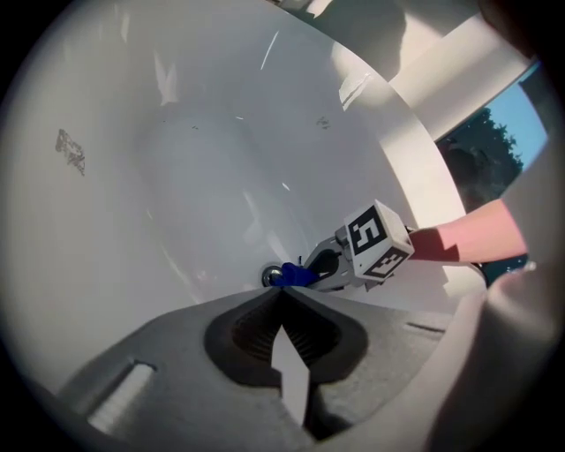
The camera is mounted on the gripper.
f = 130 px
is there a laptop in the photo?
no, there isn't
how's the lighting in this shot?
it's bright on the right side, with shadows and some glare on the shiny white surface.
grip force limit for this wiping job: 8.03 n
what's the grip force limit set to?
8.03 n
closest to cam between the drain located at (270, 275) and point (353, 234)?
point (353, 234)
Depth estimate for point (382, 267), please. [centimeters]
14.2
Depth to point (376, 197), please. [centimeters]
31.4
Find how much deeper point (357, 255) is than point (213, 303) in this image. [centimeters]
9.0
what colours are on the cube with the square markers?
black and white
